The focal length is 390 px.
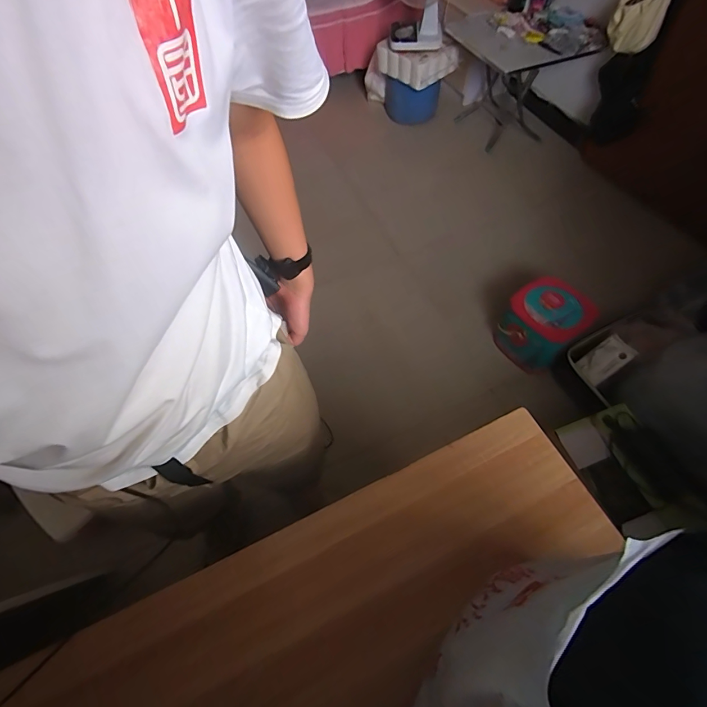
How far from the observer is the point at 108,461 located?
1.203ft

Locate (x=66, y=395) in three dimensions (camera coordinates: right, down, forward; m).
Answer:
(-0.198, 0.029, 0.266)

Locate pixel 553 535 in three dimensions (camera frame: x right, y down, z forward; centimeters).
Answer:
(29.6, 26.9, 57.1)

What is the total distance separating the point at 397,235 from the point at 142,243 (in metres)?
1.98

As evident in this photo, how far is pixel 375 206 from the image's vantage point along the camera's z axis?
214.3 centimetres

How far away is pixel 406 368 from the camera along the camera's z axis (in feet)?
5.46

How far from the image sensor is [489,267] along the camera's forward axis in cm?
196.8

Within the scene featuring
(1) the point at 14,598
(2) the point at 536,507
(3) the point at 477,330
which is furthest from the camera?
(3) the point at 477,330

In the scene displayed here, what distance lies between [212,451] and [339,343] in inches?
51.68

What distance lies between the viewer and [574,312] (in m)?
1.30

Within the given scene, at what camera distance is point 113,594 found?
1.23 meters

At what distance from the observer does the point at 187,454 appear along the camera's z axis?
0.47m

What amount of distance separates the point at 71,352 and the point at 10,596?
1.36 m

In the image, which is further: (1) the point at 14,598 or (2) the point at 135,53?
(1) the point at 14,598

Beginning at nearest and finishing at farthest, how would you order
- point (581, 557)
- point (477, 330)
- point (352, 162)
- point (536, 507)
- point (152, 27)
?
point (152, 27) → point (581, 557) → point (536, 507) → point (477, 330) → point (352, 162)

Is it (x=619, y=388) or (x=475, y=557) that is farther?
(x=619, y=388)

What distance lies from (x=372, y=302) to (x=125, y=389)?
162.7cm

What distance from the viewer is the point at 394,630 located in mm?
619

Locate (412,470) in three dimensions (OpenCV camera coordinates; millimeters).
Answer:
(101, 198, 658)

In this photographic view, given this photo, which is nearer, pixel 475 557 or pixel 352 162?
pixel 475 557

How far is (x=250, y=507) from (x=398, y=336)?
94.6cm

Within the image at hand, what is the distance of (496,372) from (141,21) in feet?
4.69

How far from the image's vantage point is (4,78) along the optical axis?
0.492 ft
